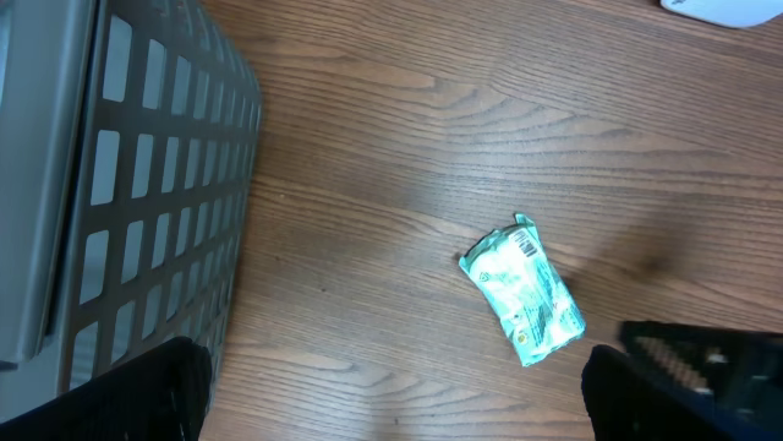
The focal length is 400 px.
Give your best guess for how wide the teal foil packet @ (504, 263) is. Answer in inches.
2.5 in
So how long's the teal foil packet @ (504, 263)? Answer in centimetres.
11.6 cm
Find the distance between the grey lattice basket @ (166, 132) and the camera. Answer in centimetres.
17.2 cm
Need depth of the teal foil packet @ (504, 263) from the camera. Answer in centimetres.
35.7 cm
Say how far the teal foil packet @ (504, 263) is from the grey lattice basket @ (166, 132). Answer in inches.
11.1 in
